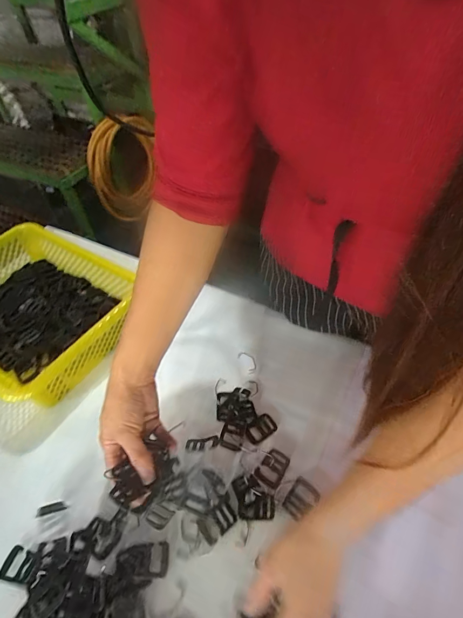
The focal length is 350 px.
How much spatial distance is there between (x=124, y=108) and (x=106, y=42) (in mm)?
205

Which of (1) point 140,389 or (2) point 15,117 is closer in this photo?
(1) point 140,389

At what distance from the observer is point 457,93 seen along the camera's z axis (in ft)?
0.532

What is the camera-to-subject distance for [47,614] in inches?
13.96

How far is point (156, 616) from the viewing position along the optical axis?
35.8cm

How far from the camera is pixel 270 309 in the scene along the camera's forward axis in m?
0.621

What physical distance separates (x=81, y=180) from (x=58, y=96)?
88.6 centimetres

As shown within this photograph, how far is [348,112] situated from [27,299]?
0.651 m

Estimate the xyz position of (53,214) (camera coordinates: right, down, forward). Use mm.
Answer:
(-1019, -543, 1995)

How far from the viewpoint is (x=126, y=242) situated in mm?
1581

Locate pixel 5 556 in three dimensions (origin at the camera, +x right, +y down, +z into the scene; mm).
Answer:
(-260, 284, 401)

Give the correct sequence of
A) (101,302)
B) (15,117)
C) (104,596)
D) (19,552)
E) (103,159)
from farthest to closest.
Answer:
(15,117), (103,159), (101,302), (19,552), (104,596)

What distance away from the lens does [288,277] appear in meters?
0.520

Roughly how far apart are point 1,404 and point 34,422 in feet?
0.223

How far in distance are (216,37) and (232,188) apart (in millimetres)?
138

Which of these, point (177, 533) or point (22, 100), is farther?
point (22, 100)

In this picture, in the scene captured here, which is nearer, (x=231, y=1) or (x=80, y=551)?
(x=231, y=1)

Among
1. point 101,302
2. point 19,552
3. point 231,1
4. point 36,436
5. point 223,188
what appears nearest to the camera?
point 231,1

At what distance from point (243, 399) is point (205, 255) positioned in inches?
9.18

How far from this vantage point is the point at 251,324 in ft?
1.984

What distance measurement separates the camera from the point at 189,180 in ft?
1.056

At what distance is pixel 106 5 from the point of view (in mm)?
1171

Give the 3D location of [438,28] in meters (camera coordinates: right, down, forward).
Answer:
(0.089, -0.121, 0.150)
